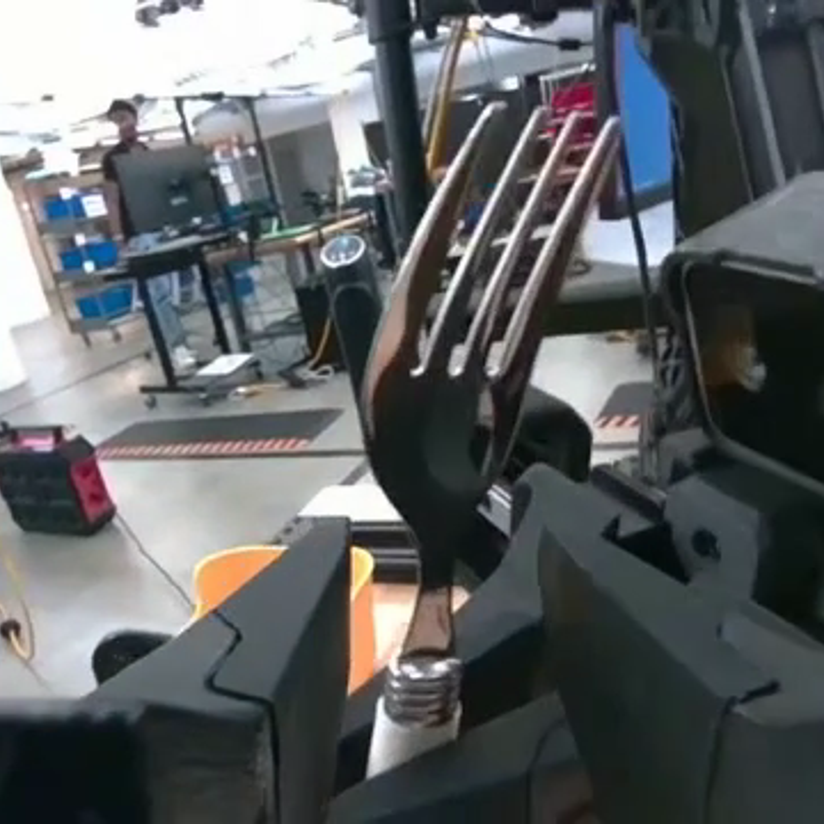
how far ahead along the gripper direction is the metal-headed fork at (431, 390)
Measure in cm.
0.6 centimetres

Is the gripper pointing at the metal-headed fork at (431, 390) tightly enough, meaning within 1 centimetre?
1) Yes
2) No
2

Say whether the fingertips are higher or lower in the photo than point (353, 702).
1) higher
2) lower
1

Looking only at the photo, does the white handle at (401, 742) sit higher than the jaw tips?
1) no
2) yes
1

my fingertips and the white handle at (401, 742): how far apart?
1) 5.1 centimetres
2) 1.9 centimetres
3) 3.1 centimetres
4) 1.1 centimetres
3

